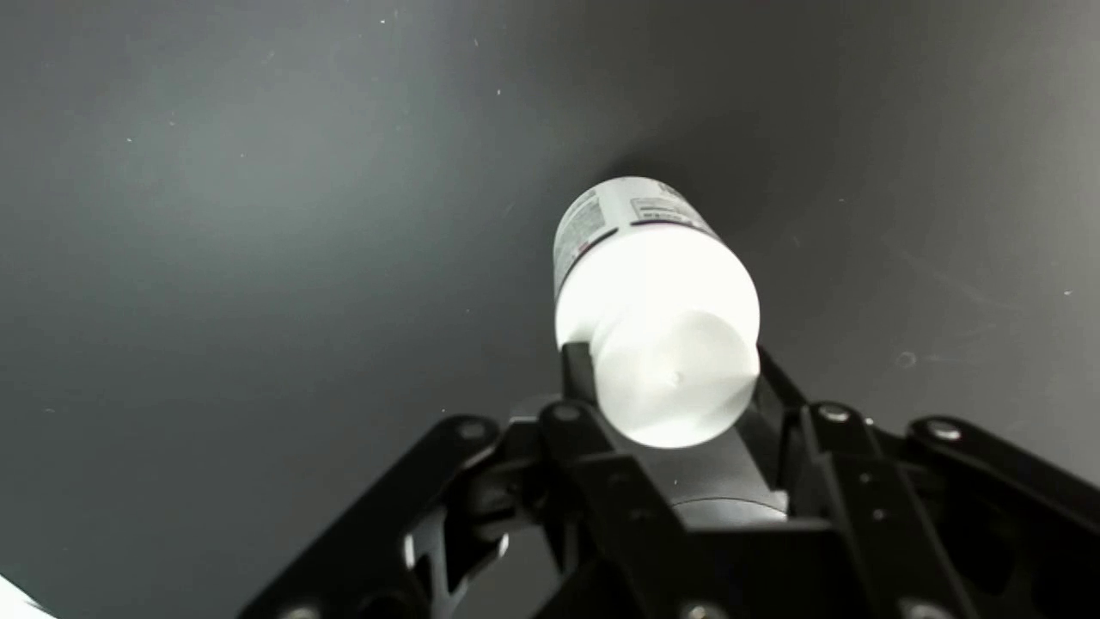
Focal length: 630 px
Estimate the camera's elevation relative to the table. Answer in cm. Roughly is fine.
27 cm

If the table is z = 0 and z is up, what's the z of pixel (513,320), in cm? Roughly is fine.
0 cm

